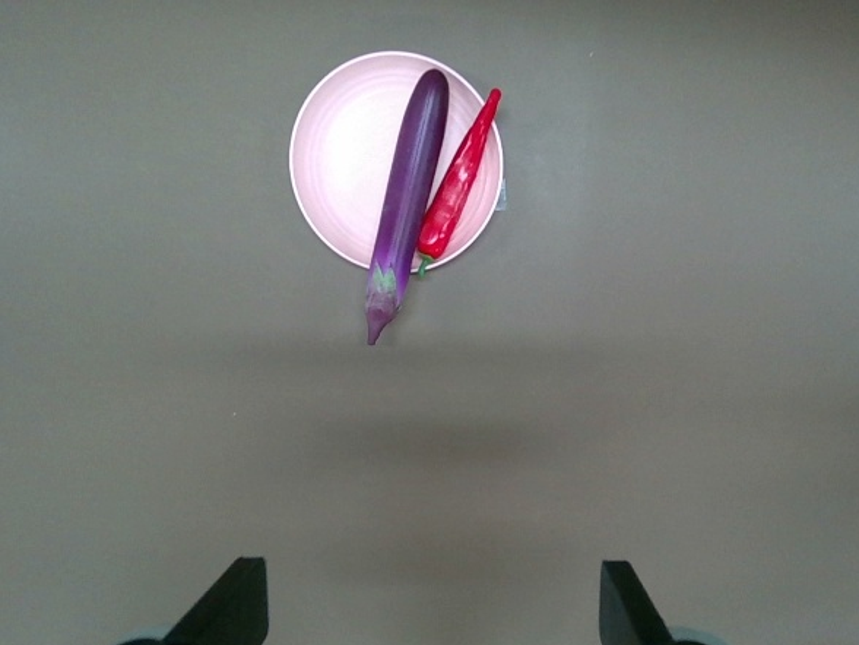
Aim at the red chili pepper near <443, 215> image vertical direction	Up.
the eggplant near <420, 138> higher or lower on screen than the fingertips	Higher.
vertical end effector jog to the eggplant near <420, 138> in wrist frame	23 cm up.
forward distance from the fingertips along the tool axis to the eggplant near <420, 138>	36 cm.
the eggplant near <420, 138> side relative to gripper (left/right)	Left.
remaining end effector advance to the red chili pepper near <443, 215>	39 cm.
